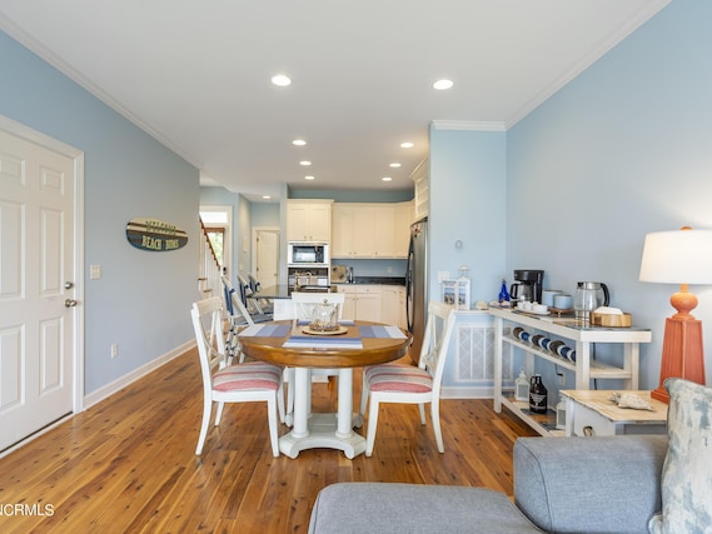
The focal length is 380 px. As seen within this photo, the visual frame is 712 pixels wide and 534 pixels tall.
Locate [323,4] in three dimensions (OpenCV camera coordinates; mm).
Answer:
(-176, -1405, 2017)

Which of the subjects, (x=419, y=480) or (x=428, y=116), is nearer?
(x=419, y=480)

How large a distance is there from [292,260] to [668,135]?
17.4ft

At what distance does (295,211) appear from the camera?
653 cm

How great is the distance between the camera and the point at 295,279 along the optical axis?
21.7ft

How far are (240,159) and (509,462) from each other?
14.9ft

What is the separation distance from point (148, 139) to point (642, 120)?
428 cm

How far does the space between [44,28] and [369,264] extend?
556 cm

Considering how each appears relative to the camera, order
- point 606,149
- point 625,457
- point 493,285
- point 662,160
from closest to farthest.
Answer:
point 625,457
point 662,160
point 606,149
point 493,285

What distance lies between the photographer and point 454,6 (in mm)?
2050

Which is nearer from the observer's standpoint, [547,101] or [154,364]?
[547,101]

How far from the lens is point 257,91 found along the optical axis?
3.03 metres

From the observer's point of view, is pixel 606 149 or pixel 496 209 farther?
pixel 496 209

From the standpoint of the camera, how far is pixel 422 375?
252cm

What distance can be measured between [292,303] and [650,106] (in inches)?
117

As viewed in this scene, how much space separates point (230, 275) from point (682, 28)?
720 centimetres

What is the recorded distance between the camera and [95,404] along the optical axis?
3.10 meters

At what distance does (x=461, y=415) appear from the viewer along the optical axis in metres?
3.13

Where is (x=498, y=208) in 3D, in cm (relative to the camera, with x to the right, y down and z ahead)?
(139, -57, 373)

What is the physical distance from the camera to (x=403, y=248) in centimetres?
678

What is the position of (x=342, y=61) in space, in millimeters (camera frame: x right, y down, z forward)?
(-98, -1408, 2592)

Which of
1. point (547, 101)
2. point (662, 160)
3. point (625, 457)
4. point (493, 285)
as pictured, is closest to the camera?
point (625, 457)

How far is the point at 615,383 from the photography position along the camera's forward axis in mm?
2321
